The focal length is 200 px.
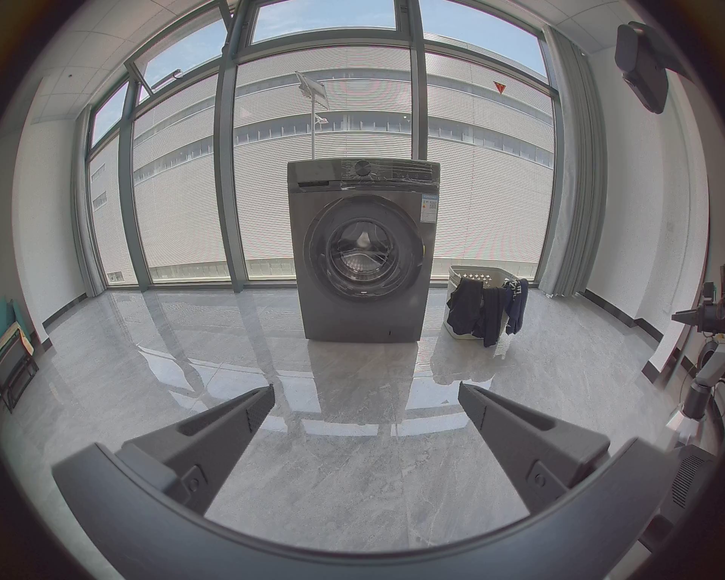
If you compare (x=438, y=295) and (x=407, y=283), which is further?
(x=438, y=295)

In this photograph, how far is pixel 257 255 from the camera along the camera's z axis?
1579 mm

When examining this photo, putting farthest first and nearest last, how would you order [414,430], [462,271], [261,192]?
[261,192]
[462,271]
[414,430]

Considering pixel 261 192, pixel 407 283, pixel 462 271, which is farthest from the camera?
pixel 261 192

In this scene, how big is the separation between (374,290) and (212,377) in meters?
0.845

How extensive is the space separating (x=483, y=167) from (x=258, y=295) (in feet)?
6.979

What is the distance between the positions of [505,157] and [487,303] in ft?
4.550

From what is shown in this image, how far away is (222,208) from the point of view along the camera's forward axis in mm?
1250

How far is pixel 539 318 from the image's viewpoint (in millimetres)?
1141

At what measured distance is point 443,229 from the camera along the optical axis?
1517mm

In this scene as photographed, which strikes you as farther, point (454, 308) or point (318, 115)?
point (318, 115)

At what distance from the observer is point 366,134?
1.189 m

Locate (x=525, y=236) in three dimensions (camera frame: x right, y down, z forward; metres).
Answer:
(1.589, -0.514, 1.523)

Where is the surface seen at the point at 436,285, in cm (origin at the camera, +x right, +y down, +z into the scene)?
(64.1, -3.9, 163.0)

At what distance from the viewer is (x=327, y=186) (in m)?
0.677

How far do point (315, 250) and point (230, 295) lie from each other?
1208 millimetres

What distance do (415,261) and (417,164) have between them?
38.0 centimetres

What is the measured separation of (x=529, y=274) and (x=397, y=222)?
6.230 feet

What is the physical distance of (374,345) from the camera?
97.4 cm

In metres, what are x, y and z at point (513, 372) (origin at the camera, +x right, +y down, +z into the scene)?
(0.715, 0.391, 0.742)

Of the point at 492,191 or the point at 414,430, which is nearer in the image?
the point at 414,430

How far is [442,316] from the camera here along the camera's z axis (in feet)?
4.004

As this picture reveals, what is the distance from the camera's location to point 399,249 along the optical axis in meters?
0.780
